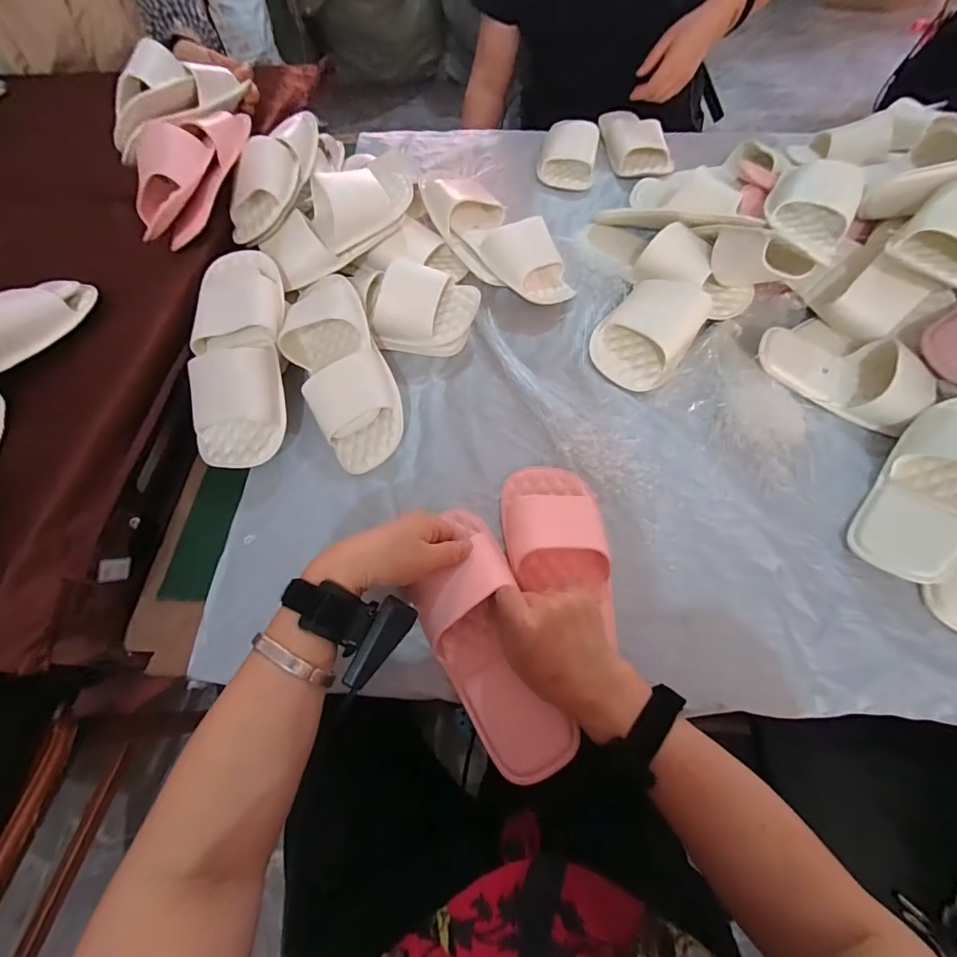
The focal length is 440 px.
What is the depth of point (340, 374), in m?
0.477
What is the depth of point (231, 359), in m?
0.455
